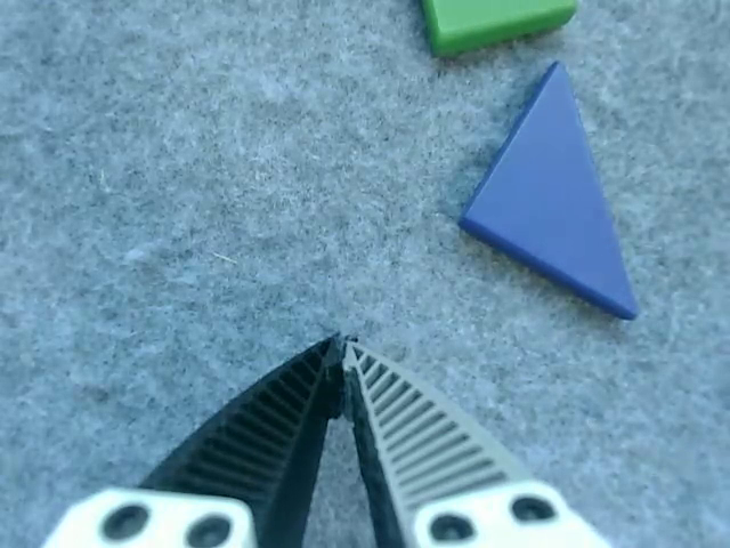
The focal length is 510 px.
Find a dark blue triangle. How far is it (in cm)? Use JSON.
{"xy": [538, 206], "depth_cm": 12.1}
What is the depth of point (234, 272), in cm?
13.3
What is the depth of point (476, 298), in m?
0.130
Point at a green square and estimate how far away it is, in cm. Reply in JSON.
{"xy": [462, 25], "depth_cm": 12.5}
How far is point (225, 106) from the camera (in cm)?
13.6
